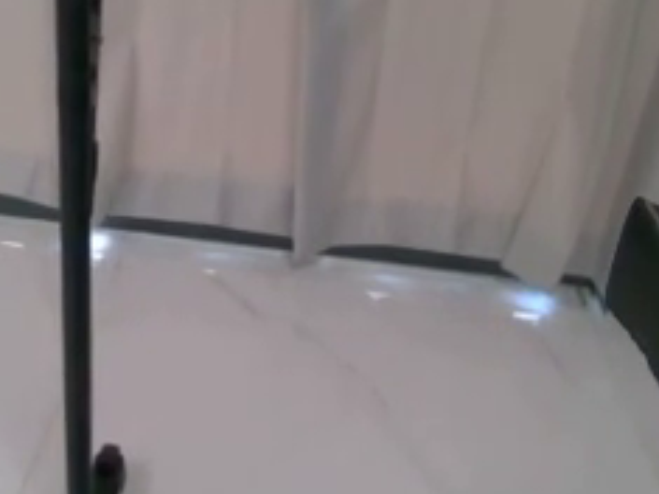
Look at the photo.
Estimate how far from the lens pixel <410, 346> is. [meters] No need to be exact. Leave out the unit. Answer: 1.4
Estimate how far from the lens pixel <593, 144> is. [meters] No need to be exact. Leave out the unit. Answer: 1.5
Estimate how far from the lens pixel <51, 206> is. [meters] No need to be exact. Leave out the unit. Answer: 1.6
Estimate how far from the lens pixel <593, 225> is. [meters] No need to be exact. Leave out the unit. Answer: 1.6
